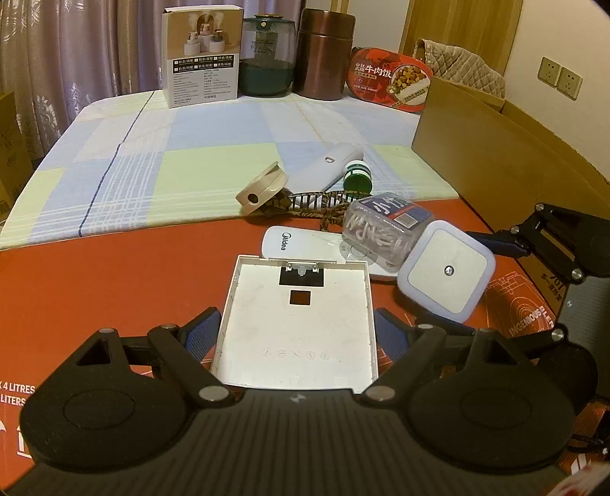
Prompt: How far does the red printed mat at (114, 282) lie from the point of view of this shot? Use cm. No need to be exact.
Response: ~19 cm

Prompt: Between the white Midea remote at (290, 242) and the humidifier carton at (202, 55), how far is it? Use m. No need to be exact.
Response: ~0.39 m

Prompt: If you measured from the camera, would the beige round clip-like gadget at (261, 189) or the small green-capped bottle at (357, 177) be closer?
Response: the beige round clip-like gadget

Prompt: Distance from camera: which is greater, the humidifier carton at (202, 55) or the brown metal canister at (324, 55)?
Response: the brown metal canister

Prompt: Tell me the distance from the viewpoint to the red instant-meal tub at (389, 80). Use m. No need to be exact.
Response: ~0.53 m

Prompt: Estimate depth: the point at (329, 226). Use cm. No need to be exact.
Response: ~26 cm

